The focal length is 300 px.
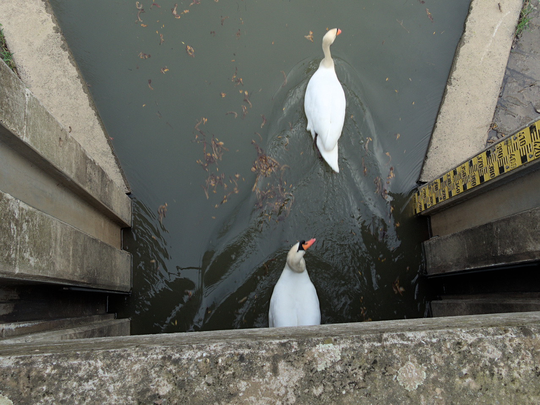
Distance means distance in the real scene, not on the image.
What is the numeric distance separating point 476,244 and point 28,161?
3.87m

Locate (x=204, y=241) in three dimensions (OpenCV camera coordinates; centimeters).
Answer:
(-81, 48, 370)

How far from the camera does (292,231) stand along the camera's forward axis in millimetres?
3785

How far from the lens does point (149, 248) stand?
12.1 ft

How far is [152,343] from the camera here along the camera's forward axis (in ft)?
5.00

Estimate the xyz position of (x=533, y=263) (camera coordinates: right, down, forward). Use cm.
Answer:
(218, 50, 251)

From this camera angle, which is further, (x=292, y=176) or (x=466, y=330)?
(x=292, y=176)

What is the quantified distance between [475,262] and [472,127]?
83.6 inches

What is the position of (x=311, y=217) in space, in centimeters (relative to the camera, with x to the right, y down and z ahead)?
(52, 19, 381)

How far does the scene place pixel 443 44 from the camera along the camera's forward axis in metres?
4.36

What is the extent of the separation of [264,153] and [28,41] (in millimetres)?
3394

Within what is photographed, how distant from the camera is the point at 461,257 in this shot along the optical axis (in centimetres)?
312

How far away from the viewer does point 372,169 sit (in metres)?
3.97

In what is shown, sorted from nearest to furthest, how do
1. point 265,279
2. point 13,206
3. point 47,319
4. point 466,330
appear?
1. point 466,330
2. point 13,206
3. point 47,319
4. point 265,279

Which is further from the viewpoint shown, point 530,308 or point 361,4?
point 361,4

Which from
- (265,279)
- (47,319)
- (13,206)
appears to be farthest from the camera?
(265,279)

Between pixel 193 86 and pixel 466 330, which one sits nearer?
pixel 466 330

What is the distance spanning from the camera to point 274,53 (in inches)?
164

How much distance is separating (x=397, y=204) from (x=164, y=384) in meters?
3.44

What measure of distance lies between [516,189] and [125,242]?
412 cm

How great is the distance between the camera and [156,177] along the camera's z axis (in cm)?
383

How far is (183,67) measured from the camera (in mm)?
4051

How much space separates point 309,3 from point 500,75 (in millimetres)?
2849
